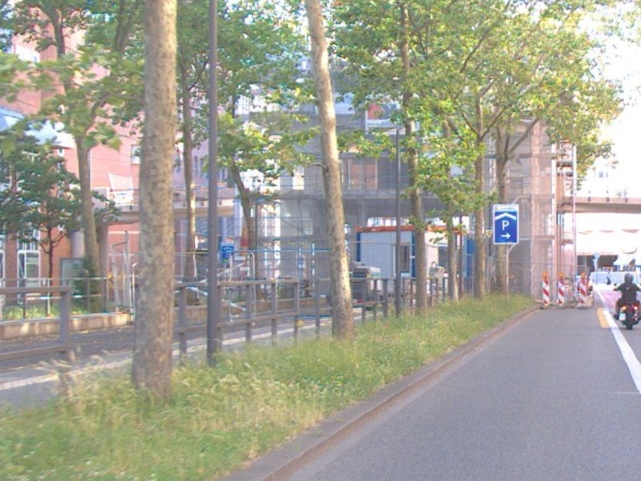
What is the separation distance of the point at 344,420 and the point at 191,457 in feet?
10.9

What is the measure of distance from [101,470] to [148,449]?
1.51m

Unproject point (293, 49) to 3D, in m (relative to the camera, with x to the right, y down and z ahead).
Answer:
(-1.26, -8.95, 66.06)

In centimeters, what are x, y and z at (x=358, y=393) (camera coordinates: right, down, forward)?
(41, 159, 1450)

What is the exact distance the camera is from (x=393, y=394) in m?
15.5

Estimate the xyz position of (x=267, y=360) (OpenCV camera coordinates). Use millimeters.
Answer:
(-590, 1293, 15065)

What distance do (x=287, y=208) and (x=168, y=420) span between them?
62.9 meters

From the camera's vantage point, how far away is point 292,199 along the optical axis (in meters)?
72.5

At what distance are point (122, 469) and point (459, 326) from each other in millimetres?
19867

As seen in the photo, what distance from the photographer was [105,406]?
10.9m

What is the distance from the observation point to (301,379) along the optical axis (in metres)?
14.8

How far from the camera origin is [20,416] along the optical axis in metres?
10.3

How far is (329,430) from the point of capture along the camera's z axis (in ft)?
38.6

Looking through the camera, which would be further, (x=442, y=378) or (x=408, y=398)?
(x=442, y=378)

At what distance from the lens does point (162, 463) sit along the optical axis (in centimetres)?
912

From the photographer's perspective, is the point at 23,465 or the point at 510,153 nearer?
the point at 23,465

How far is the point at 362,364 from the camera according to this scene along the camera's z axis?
1590cm

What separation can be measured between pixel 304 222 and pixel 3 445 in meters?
65.3

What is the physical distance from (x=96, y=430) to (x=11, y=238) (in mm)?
61333

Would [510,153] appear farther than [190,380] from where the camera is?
Yes

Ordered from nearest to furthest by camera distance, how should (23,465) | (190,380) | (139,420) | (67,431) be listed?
(23,465) → (67,431) → (139,420) → (190,380)

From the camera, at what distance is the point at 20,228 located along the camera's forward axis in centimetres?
6134

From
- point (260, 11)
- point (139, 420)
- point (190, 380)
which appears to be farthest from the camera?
point (260, 11)
